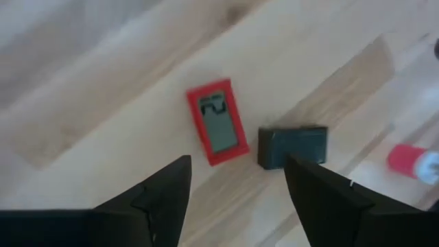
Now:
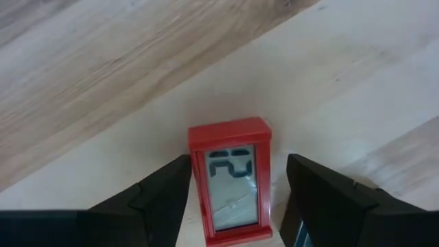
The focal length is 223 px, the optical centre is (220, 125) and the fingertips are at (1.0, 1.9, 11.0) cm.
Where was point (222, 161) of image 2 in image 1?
[207, 104]
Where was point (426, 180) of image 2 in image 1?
[345, 115]
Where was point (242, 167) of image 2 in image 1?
[219, 105]
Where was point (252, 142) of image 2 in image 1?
[222, 88]
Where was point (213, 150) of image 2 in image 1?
[201, 97]
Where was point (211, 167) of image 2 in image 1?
[202, 109]
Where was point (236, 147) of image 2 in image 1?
[214, 93]
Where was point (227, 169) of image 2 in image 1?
[211, 109]
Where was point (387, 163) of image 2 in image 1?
[314, 107]
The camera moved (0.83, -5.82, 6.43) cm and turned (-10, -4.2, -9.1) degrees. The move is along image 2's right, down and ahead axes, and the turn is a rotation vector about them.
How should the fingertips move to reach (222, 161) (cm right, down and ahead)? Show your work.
Same point in image 1: (207, 104)
Lens distortion: small
With the camera's turn undone = (207, 104) rotated by (10, 4.2, 9.1) degrees = (230, 63)
Parallax in y = 63 - 161 = -98 px
Pixels from centre = 63 - 125 = -62 px
Depth = (focal length * move down - pixels from centre * move ahead) / parallax = (223 * (-5.82) - (-62) * 6.43) / (-98) = (-1297.86 - (-398.66)) / (-98) = -899.2 / (-98) = 9.2 cm
Right of the camera = (x - centre x) * depth / focal length = (222 - 220) * 9.2 / 223 = 0.1 cm
Down from the camera = (y - centre y) * depth / focal length = (161 - 125) * 9.2 / 223 = 1.5 cm
Offset = (right, down, depth) - fingertips = (0.1, 1.5, 9.2) - (1.0, 1.9, 11.0) = (-0.9, -0.4, -1.8) cm
If I closed now, would that point be between the fingertips? maybe
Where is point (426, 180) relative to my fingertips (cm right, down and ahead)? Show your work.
Same point in image 1: (345, 115)
Lens distortion: small
With the camera's turn undone = (345, 115) rotated by (10, 4.2, 9.1) degrees = (373, 97)
Parallax in y = 97 - 180 = -83 px
Pixels from centre = 97 - 125 = -28 px
Depth = (focal length * move down - pixels from centre * move ahead) / parallax = (223 * (-5.82) - (-28) * 6.43) / (-83) = (-1297.86 - (-180.04)) / (-83) = -1117.82 / (-83) = 13.5 cm
Right of the camera = (x - centre x) * depth / focal length = (426 - 220) * 13.5 / 223 = 12.5 cm
Down from the camera = (y - centre y) * depth / focal length = (180 - 125) * 13.5 / 223 = 3.3 cm
Offset = (right, down, depth) - fingertips = (12.5, 3.3, 13.5) - (1.0, 1.9, 11.0) = (11.5, 1.4, 2.5) cm
If I closed now, would that point be between the fingertips? no
